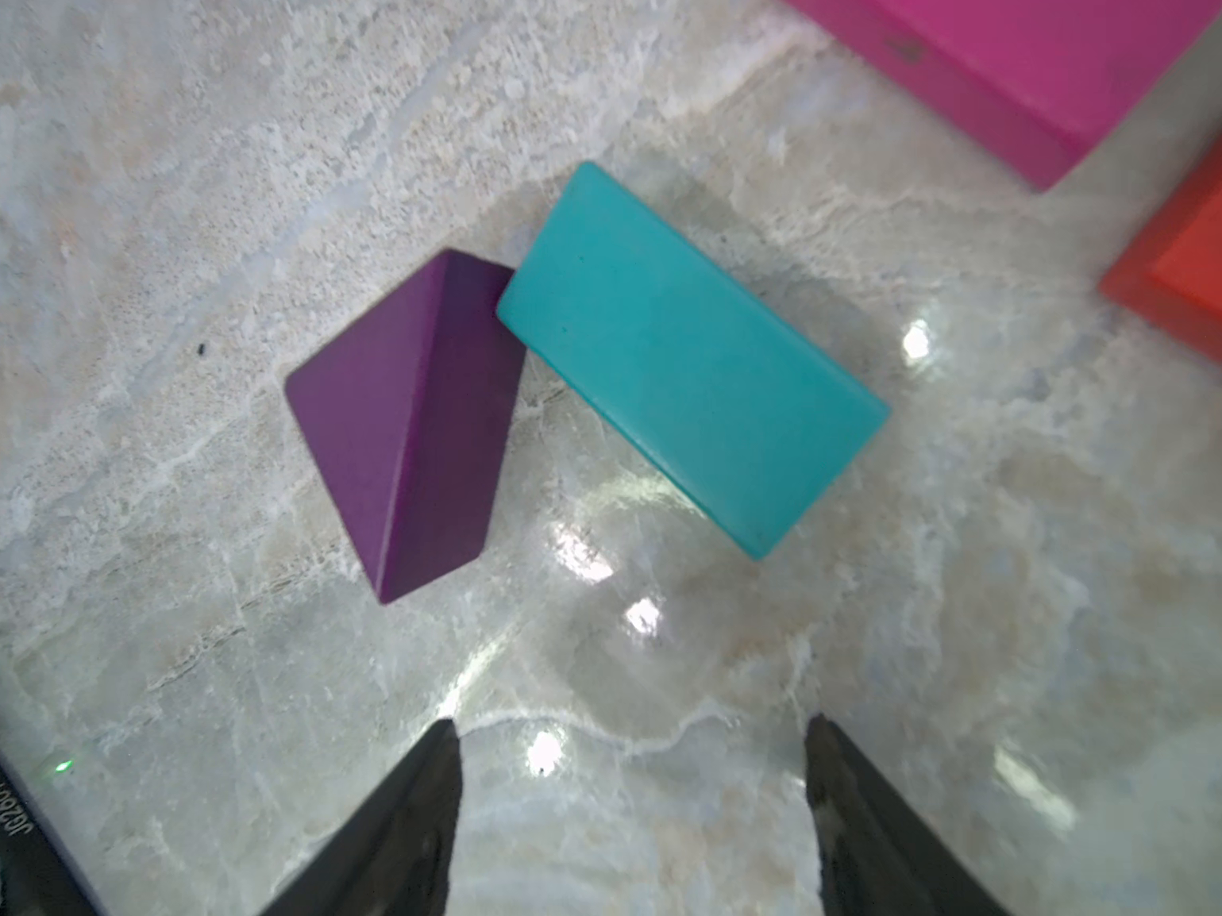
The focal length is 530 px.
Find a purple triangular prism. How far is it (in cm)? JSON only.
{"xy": [406, 420], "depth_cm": 8.6}
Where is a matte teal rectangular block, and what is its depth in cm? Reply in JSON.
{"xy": [691, 358], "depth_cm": 8.2}
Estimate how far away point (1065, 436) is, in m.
0.08
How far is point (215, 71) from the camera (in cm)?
13.1
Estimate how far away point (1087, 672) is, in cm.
8.3
